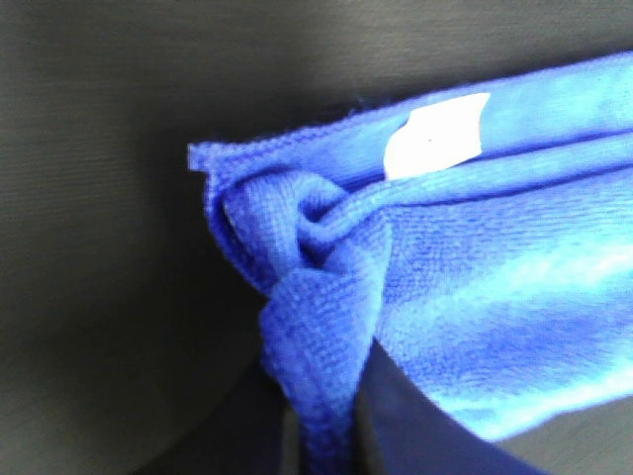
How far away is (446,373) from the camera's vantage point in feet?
0.457

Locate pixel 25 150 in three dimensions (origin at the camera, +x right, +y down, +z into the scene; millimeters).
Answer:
(-72, -16, 122)

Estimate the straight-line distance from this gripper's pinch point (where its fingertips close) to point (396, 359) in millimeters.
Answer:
27

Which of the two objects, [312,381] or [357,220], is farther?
[357,220]

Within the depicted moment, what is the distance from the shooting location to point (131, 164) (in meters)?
0.129

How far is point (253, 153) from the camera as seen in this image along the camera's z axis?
0.111m

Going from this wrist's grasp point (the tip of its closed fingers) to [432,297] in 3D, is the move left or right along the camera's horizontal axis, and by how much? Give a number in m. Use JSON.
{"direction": "right", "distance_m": 0.032}

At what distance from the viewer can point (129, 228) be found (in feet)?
0.427

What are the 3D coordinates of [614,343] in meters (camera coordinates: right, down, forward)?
(0.097, 0.041, 0.159)

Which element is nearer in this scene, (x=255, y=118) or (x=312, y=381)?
(x=312, y=381)

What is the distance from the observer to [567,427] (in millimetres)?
175

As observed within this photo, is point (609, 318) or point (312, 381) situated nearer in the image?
point (312, 381)

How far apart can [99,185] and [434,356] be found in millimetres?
102

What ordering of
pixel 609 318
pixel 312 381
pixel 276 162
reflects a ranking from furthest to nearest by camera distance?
1. pixel 609 318
2. pixel 276 162
3. pixel 312 381

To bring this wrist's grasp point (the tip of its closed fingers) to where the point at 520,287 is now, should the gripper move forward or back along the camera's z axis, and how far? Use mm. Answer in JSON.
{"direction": "forward", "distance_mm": 25}

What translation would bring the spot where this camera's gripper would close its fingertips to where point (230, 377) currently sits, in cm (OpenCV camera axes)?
(-2.4, 1.5, 2.0)

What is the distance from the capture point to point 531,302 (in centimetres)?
15.0

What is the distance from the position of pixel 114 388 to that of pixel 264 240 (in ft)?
0.215

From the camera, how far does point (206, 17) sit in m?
0.127

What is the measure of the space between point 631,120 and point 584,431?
110mm

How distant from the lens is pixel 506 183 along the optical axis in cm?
14.1

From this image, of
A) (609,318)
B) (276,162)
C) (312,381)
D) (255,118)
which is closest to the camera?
(312,381)

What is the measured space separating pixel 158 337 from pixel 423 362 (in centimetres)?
7.4

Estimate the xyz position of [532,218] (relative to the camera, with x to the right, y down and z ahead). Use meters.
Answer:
(0.063, 0.001, 0.142)

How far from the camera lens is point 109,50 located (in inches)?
4.86

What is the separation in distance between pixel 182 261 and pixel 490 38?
111mm

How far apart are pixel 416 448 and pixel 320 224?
6.1 centimetres
